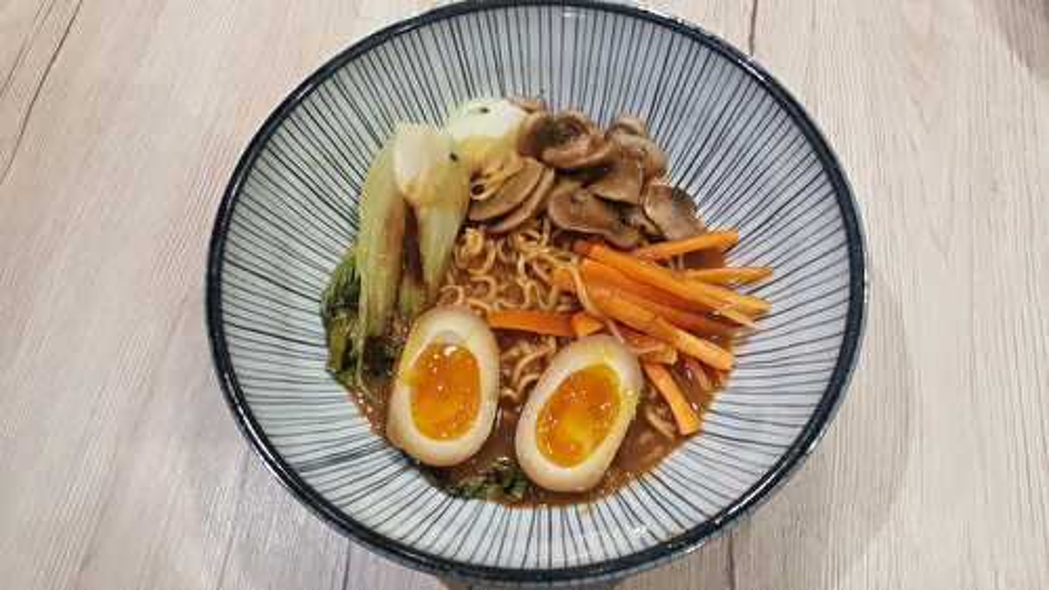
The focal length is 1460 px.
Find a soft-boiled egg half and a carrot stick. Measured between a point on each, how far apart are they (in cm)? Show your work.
Soft-boiled egg half: pixel (445, 387), depth ≈ 49.5 cm
Carrot stick: pixel (645, 299), depth ≈ 50.8 cm
Gap in the image plane ≈ 7.5 cm
Depth gap = 50.8 - 49.5 = 1.3 cm
Total distance = √(gap in the image plane² + depth gap²) = √(7.5² + 1.3²) = 7.6 cm
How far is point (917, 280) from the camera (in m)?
0.530
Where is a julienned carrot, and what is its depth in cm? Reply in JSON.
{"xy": [680, 286], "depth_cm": 50.4}
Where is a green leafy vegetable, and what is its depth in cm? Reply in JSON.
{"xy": [378, 248], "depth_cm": 52.1}
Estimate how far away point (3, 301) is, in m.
0.541
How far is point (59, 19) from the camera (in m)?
0.603
